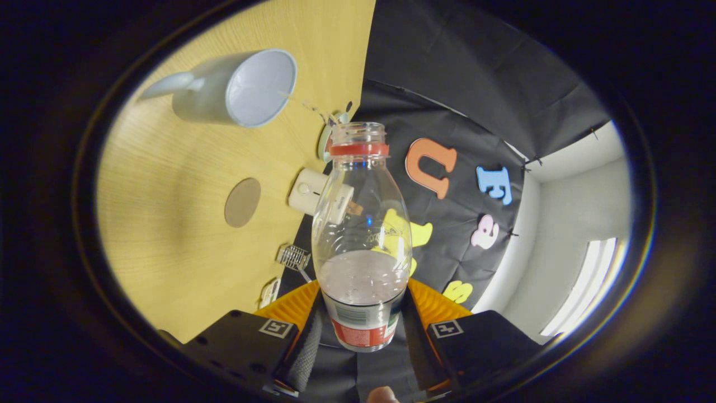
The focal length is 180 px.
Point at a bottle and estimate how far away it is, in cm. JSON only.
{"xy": [361, 235], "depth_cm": 8.8}
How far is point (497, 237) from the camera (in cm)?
108.6
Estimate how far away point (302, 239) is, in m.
0.792
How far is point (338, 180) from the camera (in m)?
0.092
